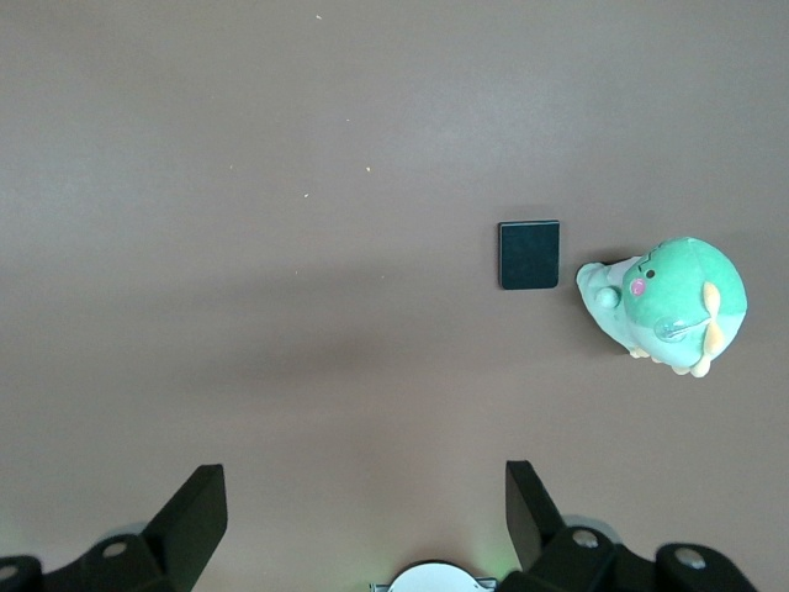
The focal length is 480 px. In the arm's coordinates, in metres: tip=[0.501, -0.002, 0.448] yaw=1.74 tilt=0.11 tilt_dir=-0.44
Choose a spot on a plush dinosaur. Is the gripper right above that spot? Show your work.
Plush dinosaur: at (672, 302)
Spot straight below the gripper: (407, 272)
Gap right in the picture ≈ 0.247 m
Gap up in the picture ≈ -0.002 m
Picture right, in the arm's axes = (cos(yaw), sin(yaw)) = (cos(1.74), sin(1.74)) = (-0.168, 0.986)
Picture up, in the arm's axes = (-sin(yaw), cos(yaw)) = (-0.986, -0.168)
Move = gap right · picture right + gap up · picture up = 0.247 · (-0.168, 0.986) + (-0.002) · (-0.986, -0.168) = (-0.040, 0.244) m
Goal = tip + move = (0.501, -0.002) + (-0.040, 0.244) = (0.461, 0.242) m
Length of the move = √((-0.040)² + 0.244²) = 0.247 m
Lined up (within 0.02 m)? 0.247 ≥ 0.02, so no
